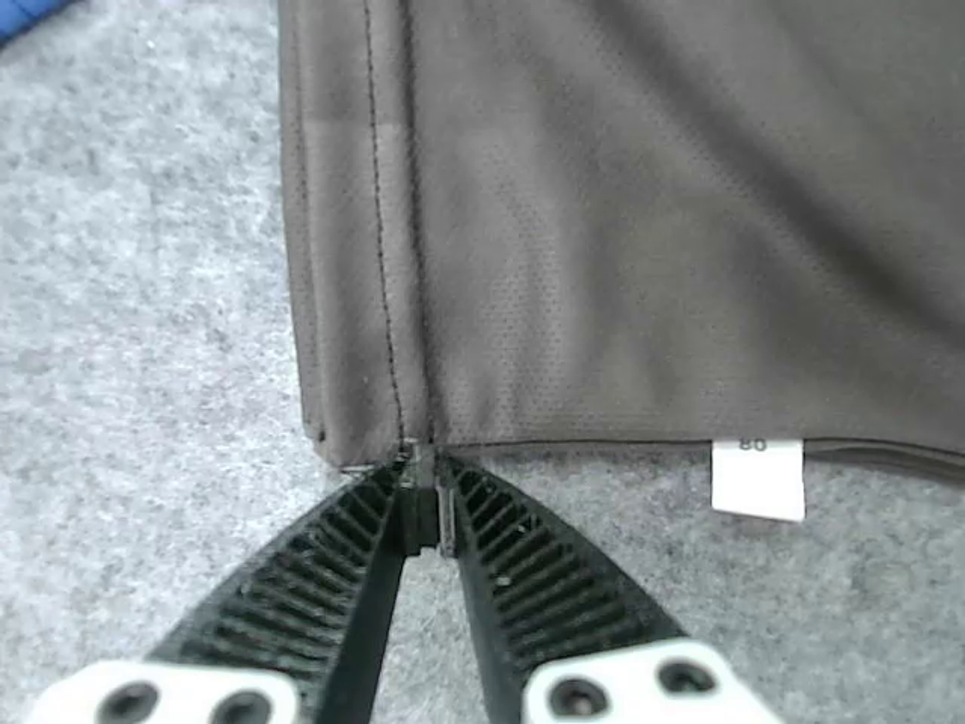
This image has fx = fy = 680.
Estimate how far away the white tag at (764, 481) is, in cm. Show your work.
Actual span ≈ 1.7 cm
Endpoints: (712, 481), (802, 481)
Apparent span = 802 - 712 = 90 px
Depth = focal length · actual span / apparent span = 680 · 1.7 / 90 = 12.8 cm
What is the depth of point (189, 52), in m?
0.126
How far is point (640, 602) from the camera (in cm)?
8.8
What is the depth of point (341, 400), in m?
0.121
